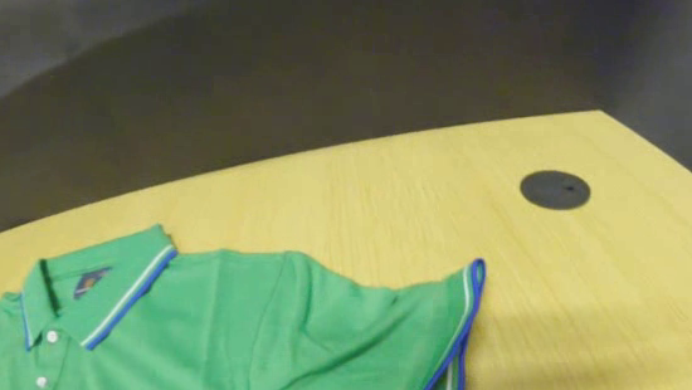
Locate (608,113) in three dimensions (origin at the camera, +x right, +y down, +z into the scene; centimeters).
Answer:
(28.6, -11.3, 37.4)

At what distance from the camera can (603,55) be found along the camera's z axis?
322 mm

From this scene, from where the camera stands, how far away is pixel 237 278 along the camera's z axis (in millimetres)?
249

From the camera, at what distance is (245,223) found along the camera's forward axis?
0.314m

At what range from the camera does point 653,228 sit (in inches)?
8.47

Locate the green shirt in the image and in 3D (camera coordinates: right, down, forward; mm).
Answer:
[136, 365], at (-130, 107, 195)

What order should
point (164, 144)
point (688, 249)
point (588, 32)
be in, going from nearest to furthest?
1. point (688, 249)
2. point (588, 32)
3. point (164, 144)

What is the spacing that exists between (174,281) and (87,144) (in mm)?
230

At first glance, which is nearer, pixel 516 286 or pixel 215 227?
pixel 516 286

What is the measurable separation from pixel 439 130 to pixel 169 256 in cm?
28.3

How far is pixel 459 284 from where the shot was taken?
20.6 centimetres

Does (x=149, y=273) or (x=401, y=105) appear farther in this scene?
(x=401, y=105)

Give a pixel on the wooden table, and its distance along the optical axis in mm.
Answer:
[677,352], 133 mm

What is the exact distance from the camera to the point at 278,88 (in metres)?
0.349

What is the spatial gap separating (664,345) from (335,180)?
0.281 m

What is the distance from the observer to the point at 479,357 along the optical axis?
0.551ft

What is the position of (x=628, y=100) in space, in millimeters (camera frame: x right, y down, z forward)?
(296, -128, 347)

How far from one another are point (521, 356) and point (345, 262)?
0.126m

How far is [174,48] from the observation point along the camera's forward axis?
0.306 m
